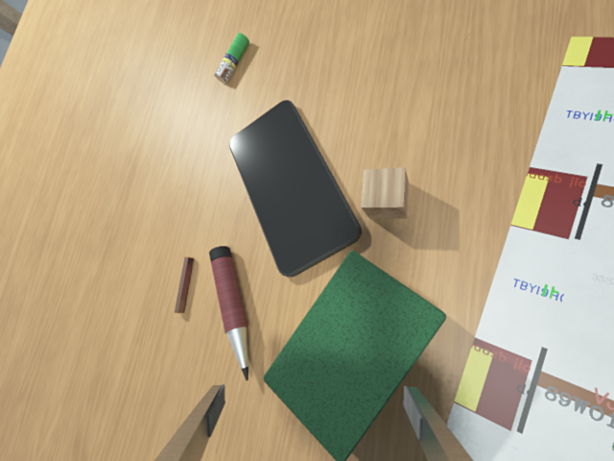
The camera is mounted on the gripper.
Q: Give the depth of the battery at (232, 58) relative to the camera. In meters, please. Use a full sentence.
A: Seen from the camera, the battery at (232, 58) lies at a depth of 0.314 m.
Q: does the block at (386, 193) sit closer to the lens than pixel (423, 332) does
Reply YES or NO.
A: NO.
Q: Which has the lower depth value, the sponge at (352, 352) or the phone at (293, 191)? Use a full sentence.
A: In this photo, of the sponge at (352, 352) and the phone at (293, 191), the one closer to the camera is the sponge.
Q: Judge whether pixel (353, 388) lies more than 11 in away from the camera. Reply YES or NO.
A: NO.
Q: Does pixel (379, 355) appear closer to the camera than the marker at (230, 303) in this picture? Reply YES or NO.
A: YES.
